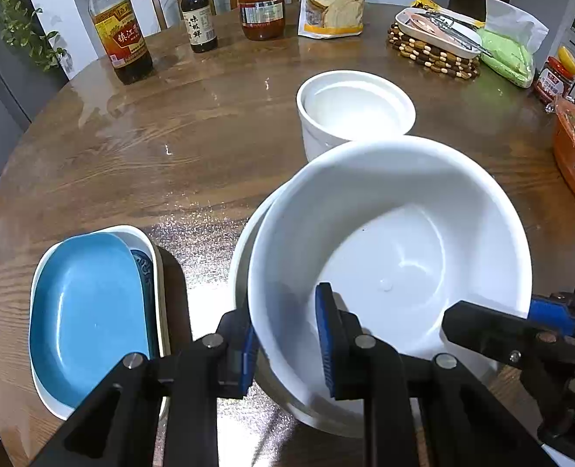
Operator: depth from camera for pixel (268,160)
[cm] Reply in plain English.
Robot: From the lens, pixel (268,160) is about 22.1 centimetres away.
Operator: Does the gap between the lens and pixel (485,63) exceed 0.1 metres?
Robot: Yes
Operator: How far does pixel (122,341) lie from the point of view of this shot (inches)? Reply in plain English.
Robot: Looking through the camera, pixel (122,341) is about 5.8 inches away.
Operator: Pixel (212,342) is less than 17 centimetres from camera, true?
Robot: Yes
